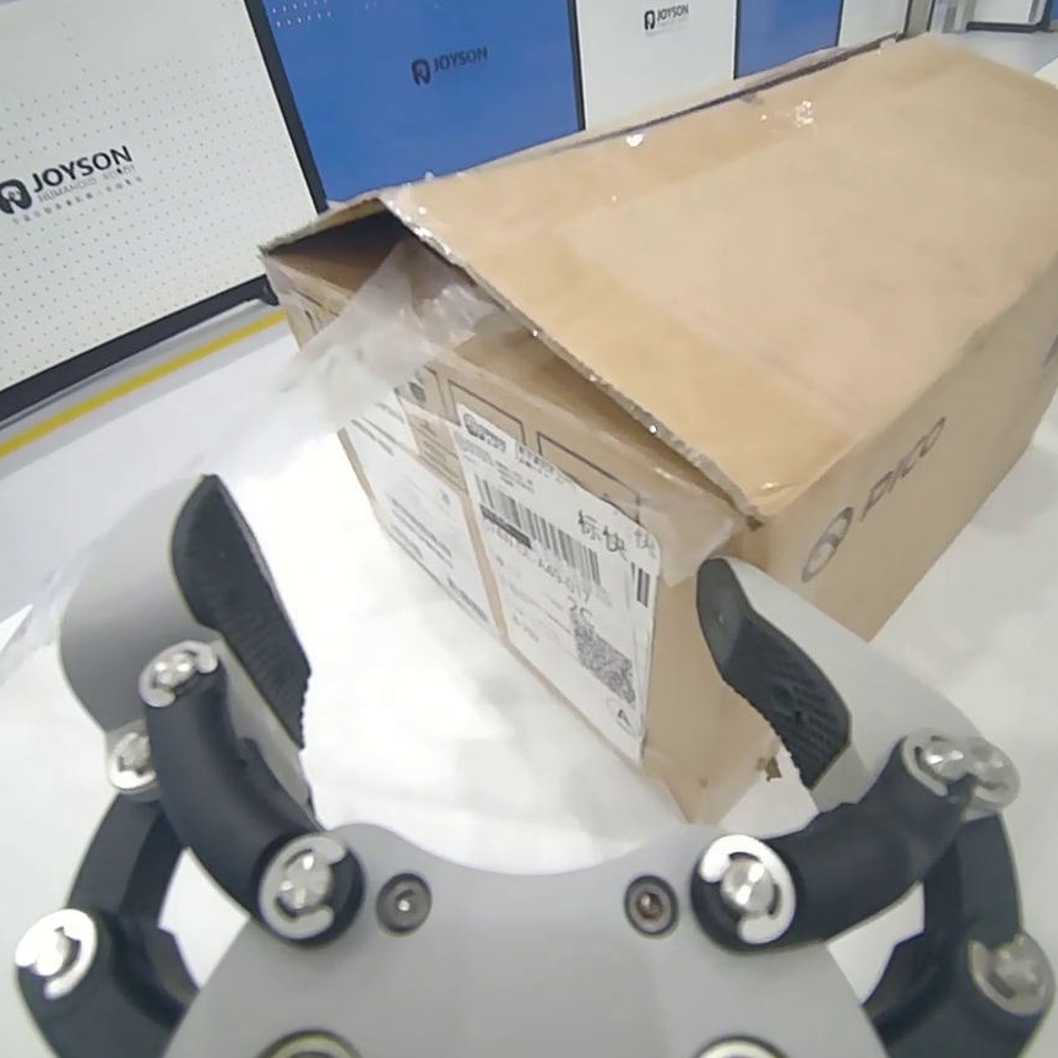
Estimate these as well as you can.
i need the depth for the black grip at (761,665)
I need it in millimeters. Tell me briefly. The range from the camera to the black grip at (761,665) is 95 mm.
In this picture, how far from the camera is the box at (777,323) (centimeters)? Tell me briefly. Measured from the camera, the box at (777,323) is 11.5 cm away.
